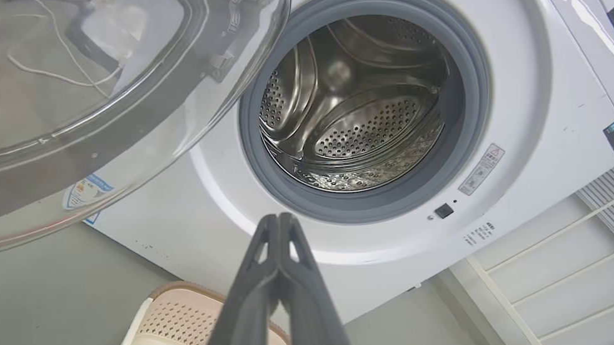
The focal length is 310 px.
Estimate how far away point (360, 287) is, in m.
0.596
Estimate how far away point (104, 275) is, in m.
0.570
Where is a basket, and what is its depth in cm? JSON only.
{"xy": [171, 328], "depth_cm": 54.8}
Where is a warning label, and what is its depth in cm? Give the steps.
Pixel: (490, 158)
Edge pixels: (464, 193), (499, 146)
Size in pixels = √((499 - 464)² + (193 - 146)²) = 59 px
Real size ≈ 8.2 cm
Depth = focal length · real size / size in pixels = 310 · 8.2 / 59 = 43.1 cm
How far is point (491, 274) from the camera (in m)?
1.878
